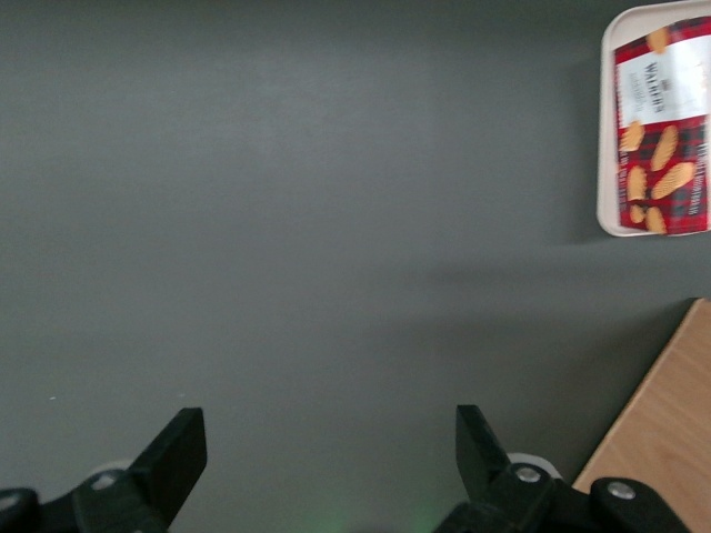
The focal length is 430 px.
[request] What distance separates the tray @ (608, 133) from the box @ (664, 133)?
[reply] approx 3.3 in
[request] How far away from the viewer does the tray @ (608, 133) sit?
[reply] The tray @ (608, 133) sits about 20.9 in away.
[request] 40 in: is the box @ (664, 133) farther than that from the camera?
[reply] no
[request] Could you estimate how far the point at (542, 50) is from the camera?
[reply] Its depth is about 20.4 in.
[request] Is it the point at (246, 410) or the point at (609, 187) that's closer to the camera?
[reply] Going with the point at (609, 187).
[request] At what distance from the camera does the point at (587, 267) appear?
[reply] Around 22.6 in.
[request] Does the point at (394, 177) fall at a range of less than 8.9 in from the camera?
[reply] no
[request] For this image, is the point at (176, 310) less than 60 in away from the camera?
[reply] yes
